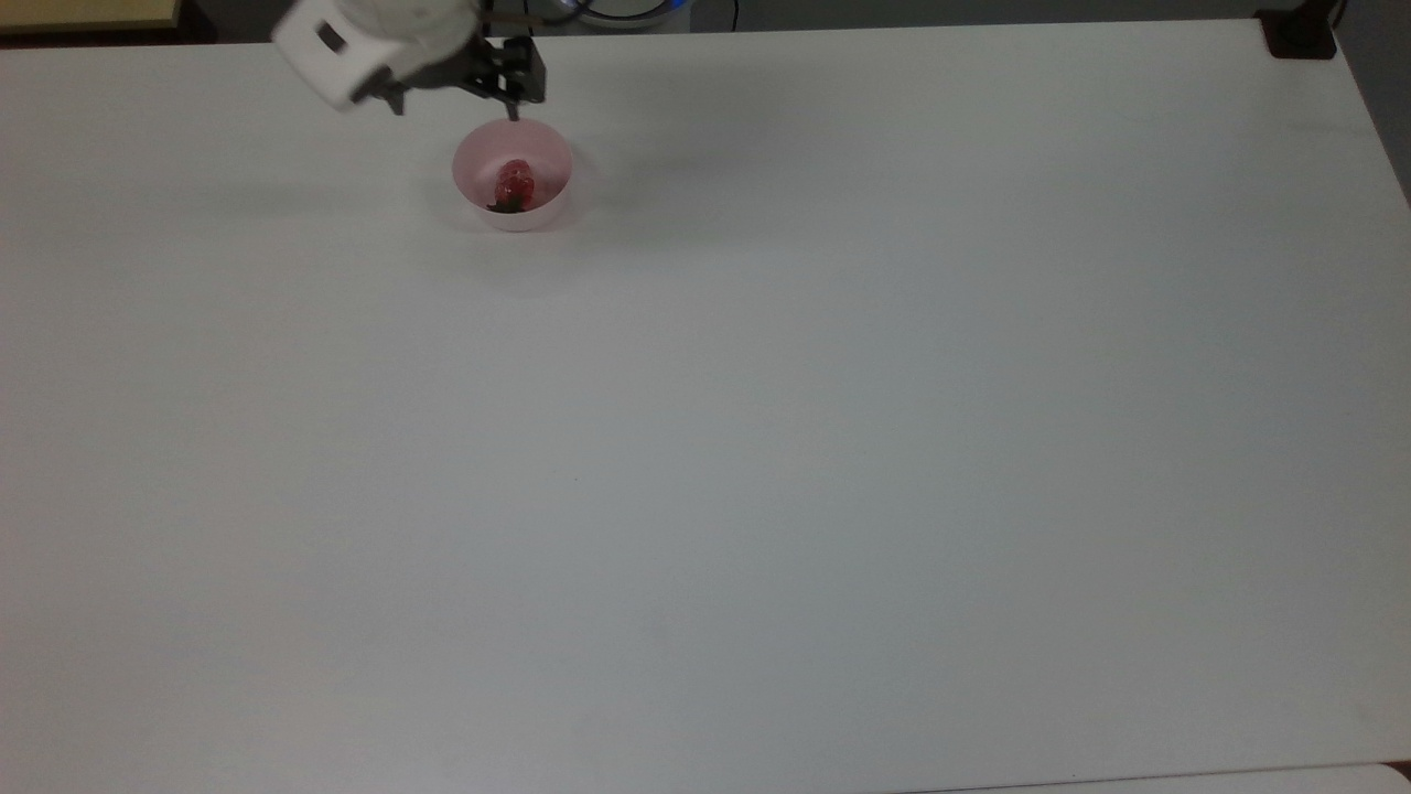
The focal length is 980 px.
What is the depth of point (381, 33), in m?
0.598
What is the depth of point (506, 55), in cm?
71.6
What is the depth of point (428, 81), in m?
0.680
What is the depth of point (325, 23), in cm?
60.3
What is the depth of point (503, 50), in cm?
71.6
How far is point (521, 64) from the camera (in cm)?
71.4
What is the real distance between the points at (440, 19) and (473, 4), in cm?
3.9
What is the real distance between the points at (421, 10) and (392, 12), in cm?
1.6
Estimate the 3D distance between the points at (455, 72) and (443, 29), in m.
0.072
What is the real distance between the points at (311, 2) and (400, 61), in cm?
6.1
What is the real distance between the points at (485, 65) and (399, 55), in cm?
11.2
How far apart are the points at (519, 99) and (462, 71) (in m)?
0.086
